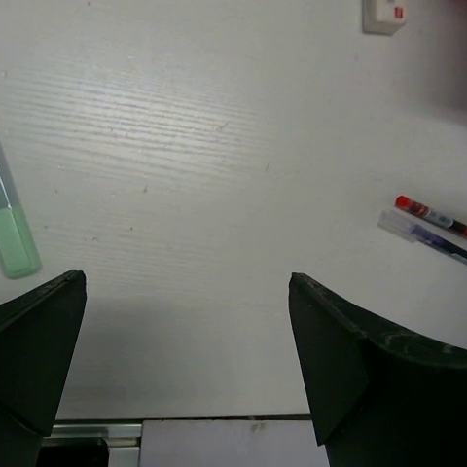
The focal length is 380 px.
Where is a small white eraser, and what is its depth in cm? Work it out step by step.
Pixel: (384, 19)
Edges: (363, 17), (405, 17)
Apparent size = 405 − 363 = 42 px
True size ≈ 3.3 cm
Distance from the camera = focal length × true size / apparent size = 380 × 3.3 / 42 = 29.9 cm
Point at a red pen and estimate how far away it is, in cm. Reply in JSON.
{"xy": [404, 203], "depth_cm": 33.1}
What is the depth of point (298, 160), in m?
0.31
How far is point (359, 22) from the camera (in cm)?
31.3
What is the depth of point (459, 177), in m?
0.35
